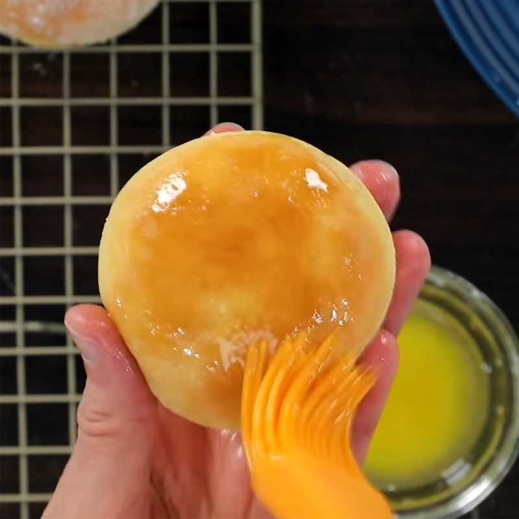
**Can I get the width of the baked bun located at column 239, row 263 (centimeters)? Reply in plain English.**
A gripper closing on the baked bun located at column 239, row 263 needs an opening of about 8.8cm.

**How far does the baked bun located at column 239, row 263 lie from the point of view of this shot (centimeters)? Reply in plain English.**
The baked bun located at column 239, row 263 has a depth from the camera of 30.5cm.

